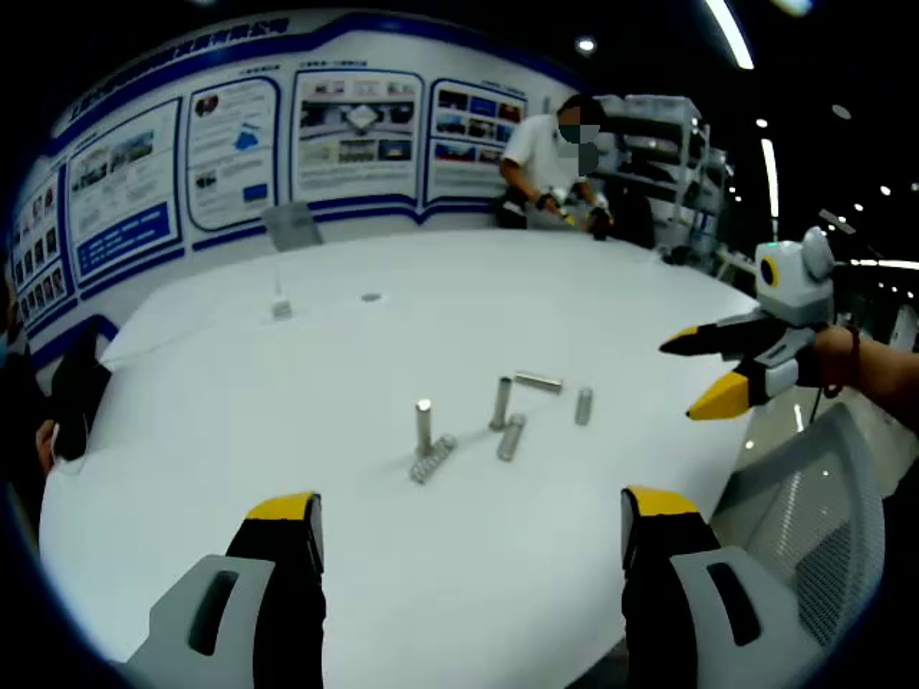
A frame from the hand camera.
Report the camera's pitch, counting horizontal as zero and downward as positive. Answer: Roughly 31 deg.
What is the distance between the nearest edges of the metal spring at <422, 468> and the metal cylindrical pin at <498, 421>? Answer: Roughly 0.038 m.
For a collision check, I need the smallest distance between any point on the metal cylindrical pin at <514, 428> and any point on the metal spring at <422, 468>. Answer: Roughly 0.037 m.
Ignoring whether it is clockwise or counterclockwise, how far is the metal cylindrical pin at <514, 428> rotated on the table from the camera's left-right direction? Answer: Roughly 66 deg.
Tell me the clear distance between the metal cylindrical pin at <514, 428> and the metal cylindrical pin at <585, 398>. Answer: Roughly 0.059 m.
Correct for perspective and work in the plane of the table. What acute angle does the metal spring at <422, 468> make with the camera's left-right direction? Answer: Roughly 58 deg.
